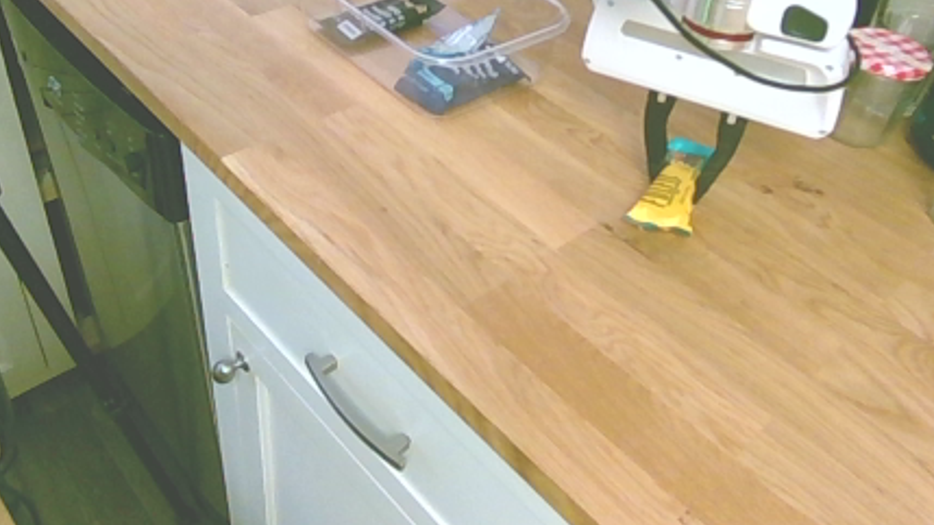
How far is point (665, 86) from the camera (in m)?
0.662
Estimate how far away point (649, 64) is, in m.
0.659
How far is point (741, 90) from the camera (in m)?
0.632
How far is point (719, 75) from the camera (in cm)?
63.5
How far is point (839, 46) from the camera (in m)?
0.570
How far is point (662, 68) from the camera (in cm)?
65.5
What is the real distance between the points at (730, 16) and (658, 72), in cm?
8.8
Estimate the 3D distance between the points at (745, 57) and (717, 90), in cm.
3.4
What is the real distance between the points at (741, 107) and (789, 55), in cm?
5.7
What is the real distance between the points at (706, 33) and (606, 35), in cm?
8.4
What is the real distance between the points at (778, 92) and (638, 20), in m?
0.115
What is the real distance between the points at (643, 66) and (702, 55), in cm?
4.8
